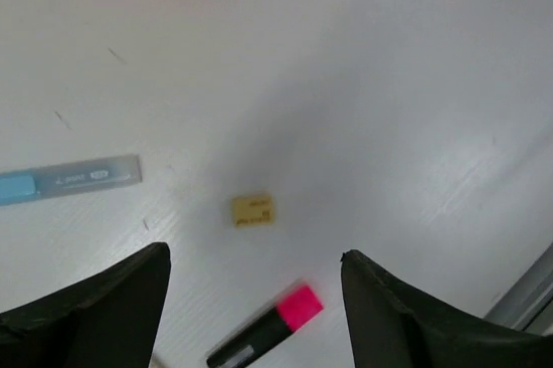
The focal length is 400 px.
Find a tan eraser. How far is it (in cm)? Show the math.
Location: (251, 211)
Edge pixels: (232, 212), (274, 208)
Size in pixels = √((274 - 232)² + (212 - 208)²) = 42 px
True size ≈ 3.3 cm
Distance from the camera = focal length · true size / size in pixels = 400 · 3.3 / 42 = 31.4 cm
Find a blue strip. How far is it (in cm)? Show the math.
Location: (56, 181)
Edge pixels: (55, 165), (59, 195)
Size in pixels = √((59 - 55)² + (195 - 165)²) = 30 px
True size ≈ 2.4 cm
Distance from the camera = focal length · true size / size in pixels = 400 · 2.4 / 30 = 32.0 cm
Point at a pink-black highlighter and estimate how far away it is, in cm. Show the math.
Location: (264, 334)
Edge pixels: (253, 318), (275, 346)
Size in pixels = √((275 - 253)² + (346 - 318)²) = 36 px
True size ≈ 2.8 cm
Distance from the camera = focal length · true size / size in pixels = 400 · 2.8 / 36 = 31.1 cm
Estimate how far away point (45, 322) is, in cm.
7.5
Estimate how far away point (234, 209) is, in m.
0.311
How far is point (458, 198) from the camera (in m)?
0.346
